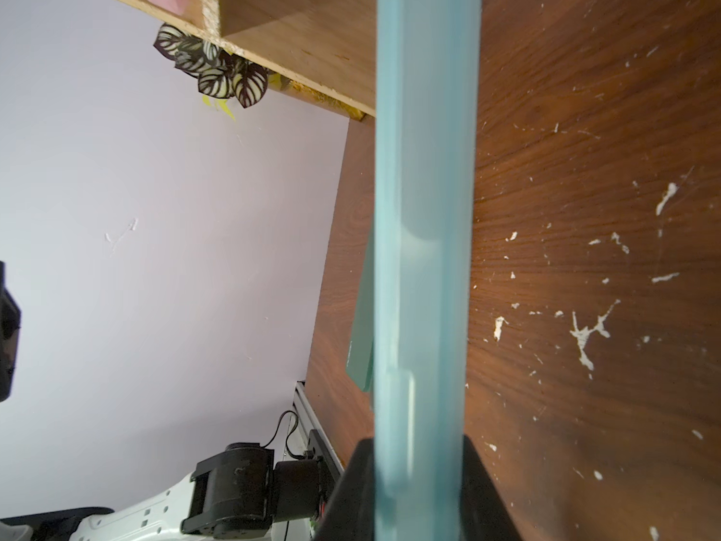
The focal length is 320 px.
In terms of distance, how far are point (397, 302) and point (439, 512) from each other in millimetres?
40

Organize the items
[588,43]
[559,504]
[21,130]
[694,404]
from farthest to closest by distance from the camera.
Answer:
[21,130] → [588,43] → [559,504] → [694,404]

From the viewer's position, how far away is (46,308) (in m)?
0.623

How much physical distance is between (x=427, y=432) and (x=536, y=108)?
0.211 meters

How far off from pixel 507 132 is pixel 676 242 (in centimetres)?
13.6

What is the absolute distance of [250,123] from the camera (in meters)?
0.697

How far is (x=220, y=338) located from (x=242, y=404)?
0.144 metres

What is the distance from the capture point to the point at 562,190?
168mm

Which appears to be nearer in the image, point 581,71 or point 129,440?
point 581,71

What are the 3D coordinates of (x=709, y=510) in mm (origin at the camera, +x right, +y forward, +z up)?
(116, 92, -75)

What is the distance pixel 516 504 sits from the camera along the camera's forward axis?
0.163 meters

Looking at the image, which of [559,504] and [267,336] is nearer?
[559,504]

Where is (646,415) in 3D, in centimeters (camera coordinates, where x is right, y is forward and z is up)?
(11.3, 11.3, -5.4)

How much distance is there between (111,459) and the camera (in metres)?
0.665

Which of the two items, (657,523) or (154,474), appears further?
(154,474)

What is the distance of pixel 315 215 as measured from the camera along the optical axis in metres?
0.746

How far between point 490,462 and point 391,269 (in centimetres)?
17.8

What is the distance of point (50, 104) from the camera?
0.604 m

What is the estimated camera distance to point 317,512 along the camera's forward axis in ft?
0.258

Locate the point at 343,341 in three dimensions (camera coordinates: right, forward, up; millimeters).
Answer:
(-21, 492, -100)

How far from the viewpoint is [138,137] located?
64.3cm

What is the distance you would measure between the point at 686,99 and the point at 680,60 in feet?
0.060

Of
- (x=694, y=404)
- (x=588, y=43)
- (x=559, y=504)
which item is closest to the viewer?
(x=694, y=404)
